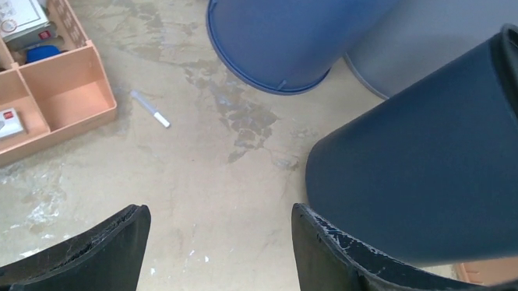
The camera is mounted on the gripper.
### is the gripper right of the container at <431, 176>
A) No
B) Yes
A

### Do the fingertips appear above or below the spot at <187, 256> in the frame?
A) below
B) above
B

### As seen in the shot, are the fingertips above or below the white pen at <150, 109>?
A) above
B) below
B

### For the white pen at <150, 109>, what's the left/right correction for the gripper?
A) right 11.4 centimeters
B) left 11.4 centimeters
B

